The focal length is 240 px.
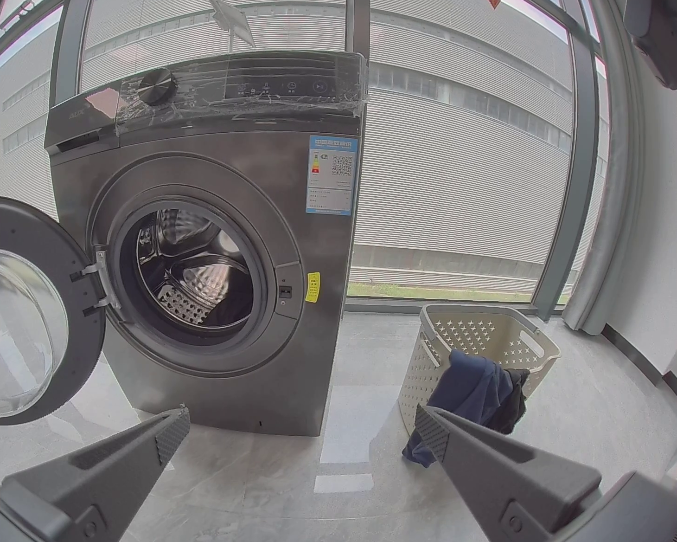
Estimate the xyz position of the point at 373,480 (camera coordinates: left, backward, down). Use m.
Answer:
(-0.112, -0.488, 0.527)

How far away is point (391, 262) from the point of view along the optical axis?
1284mm

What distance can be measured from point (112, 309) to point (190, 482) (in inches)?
18.24

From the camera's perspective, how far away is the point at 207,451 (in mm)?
475

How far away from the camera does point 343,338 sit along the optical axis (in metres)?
1.043

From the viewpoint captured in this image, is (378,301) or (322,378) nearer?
(322,378)

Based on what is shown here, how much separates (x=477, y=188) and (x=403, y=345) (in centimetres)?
89.4

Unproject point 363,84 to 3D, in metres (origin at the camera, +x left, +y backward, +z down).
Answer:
(-0.043, -0.289, -0.256)

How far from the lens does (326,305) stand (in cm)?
41.1

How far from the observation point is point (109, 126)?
0.240 m

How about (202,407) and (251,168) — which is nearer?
(251,168)

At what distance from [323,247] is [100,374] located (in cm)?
95.9

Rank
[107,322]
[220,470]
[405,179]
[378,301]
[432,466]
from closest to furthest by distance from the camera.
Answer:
[107,322], [220,470], [432,466], [405,179], [378,301]

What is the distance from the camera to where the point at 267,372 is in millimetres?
459

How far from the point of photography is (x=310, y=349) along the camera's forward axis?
0.446 m

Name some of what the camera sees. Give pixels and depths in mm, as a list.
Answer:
- beige laundry basket (493, 335): 731 mm
- blue garment (469, 388): 429 mm
- drum (192, 271): 584 mm
- grey washing machine (224, 213): 341 mm

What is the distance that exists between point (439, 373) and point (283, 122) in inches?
22.55

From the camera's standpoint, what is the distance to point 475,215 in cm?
124.0
